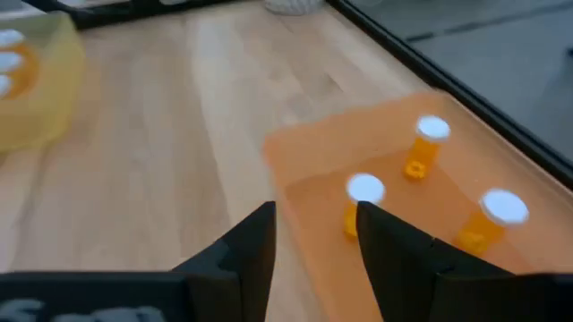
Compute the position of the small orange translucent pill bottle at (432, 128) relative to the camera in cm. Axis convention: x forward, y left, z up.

[24.5, -12.3, 2.9]

